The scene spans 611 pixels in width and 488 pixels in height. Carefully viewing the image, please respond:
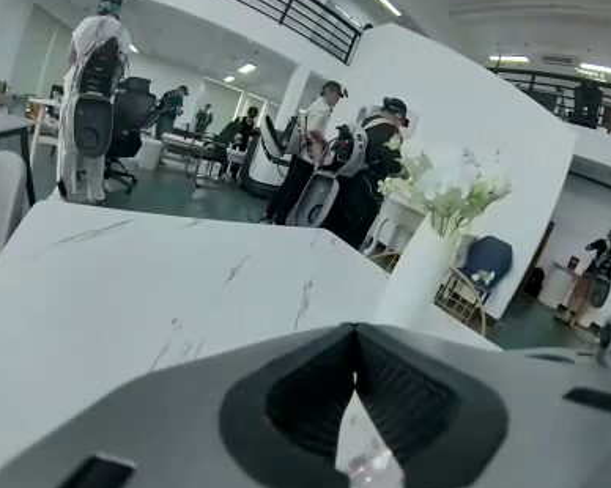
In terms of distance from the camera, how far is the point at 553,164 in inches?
52.84

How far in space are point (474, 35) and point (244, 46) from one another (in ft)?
19.913

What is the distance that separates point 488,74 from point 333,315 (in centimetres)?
298.6

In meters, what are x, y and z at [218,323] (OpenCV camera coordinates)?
(-0.110, 0.100, 0.296)

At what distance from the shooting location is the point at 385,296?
35.1 cm

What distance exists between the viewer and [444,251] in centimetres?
29.6

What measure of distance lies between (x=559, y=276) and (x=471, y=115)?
3.183 meters

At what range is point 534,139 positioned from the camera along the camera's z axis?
4.733 ft

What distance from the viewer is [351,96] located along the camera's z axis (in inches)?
135.09

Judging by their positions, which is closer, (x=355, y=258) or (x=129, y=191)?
(x=355, y=258)

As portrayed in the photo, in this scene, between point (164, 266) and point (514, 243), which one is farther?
point (514, 243)

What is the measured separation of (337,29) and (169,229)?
15.709ft

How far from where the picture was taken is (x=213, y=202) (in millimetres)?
2761

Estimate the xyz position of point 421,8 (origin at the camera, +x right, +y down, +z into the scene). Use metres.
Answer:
(2.464, -5.370, 3.432)

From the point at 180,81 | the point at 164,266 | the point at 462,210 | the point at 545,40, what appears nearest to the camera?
the point at 462,210

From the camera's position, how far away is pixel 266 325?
322 mm

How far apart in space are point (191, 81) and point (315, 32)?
184.81 inches

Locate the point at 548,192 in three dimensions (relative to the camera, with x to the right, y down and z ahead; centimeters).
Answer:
(211.9, -38.0, 141.1)

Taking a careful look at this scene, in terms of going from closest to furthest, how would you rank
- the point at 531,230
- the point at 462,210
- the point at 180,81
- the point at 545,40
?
the point at 462,210 < the point at 531,230 < the point at 545,40 < the point at 180,81

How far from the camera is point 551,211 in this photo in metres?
1.413

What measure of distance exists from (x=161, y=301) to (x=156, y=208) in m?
2.227

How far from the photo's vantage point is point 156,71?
5.507m
